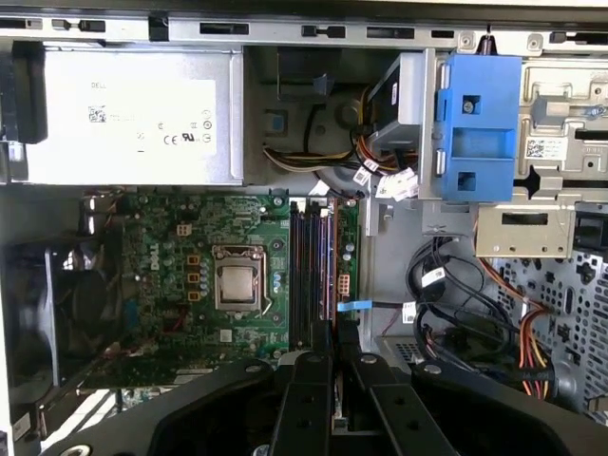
Roughly how far is the spot at (202, 362) from the spot at (164, 190) in the actual scene, in mm? No need to be exact. -> Around 171 mm.
Which of the two, the spot at (164, 190) or the spot at (475, 113), is further from the camera? -> The spot at (164, 190).
Tell me the distance between the spot at (286, 37) and the spot at (475, 113). Measure in mm. No need to be exact. -> Around 116 mm.
Is the spot at (515, 136) more in the foreground than the spot at (343, 331)? True or false? -> False.
Which of these two is further from the camera: the spot at (286, 137), the spot at (286, 37)? -> The spot at (286, 137).
